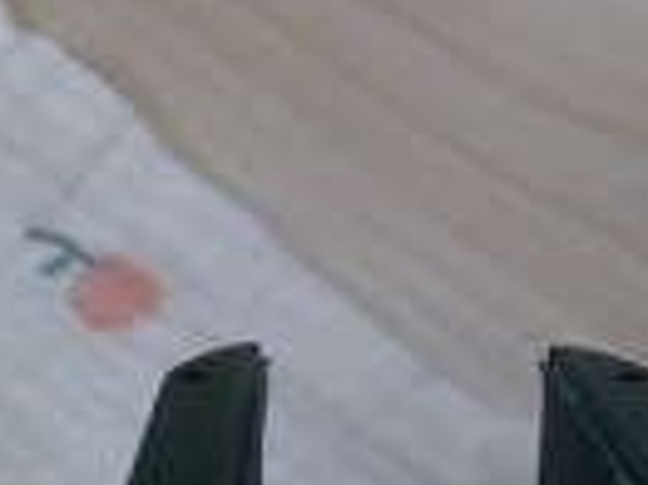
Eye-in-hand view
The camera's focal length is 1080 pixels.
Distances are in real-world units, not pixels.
Q: Straight-line distance, the point at (x=324, y=96) to the point at (x=225, y=32)?
A: 1.0in
Q: distance between the point at (x=170, y=398) and the point at (x=432, y=437)?
A: 2.3in
Q: Quick one: the point at (x=324, y=96) or the point at (x=521, y=274), which is farther out from the camera?
A: the point at (x=324, y=96)
Q: Estimate depth: the point at (x=170, y=398).
A: 3.6in
Q: Which sits further from the lens, the point at (x=225, y=32) or the point at (x=432, y=437)?
A: the point at (x=225, y=32)
Q: i need the depth for the point at (x=625, y=398)
A: 3.5in
Q: Estimate the distance between the camera and the point at (x=507, y=289).
A: 6.0in
